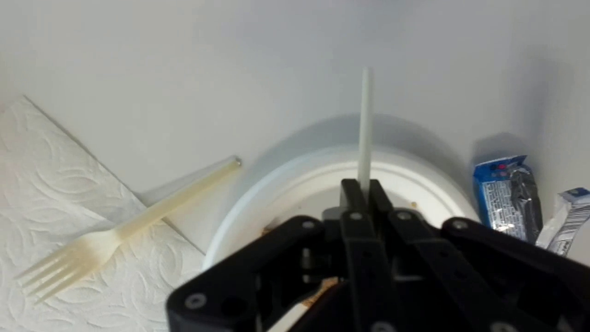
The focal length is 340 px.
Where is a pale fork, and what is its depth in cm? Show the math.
Pixel: (85, 255)
Edge pixels: (41, 281), (240, 162)
Size in the image = √((240 - 41)² + (281 - 162)²) = 232 px
Real size ≈ 14.9 cm
Distance from the camera = focal length × real size / size in the image = 340 × 14.9 / 232 = 21.8 cm
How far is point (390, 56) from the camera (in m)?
0.249
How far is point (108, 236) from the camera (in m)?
0.218
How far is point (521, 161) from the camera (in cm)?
26.7
